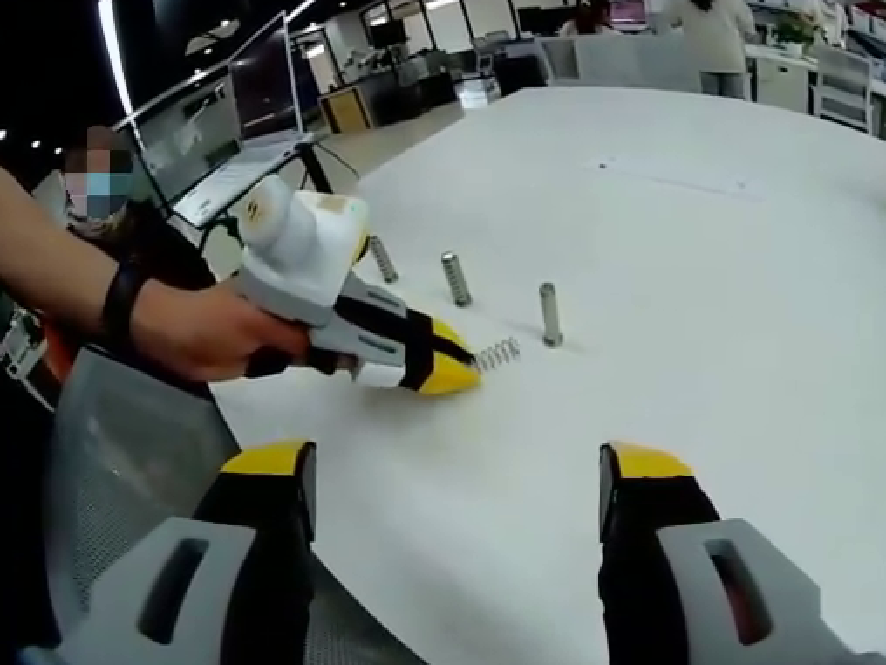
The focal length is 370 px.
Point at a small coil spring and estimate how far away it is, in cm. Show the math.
Position in the image: (503, 351)
Endpoints: (475, 361), (518, 347)
Span in pixels = sqrt((518 - 475)^2 + (361 - 347)^2) = 45 px
Real span: about 3.8 cm
Depth = focal length * real span / span in pixels = 370 * 3.8 / 45 = 31.2 cm
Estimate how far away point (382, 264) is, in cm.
40.9
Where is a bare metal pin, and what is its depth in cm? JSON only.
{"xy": [454, 271], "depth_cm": 33.3}
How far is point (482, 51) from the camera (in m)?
4.711
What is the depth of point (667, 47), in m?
0.917
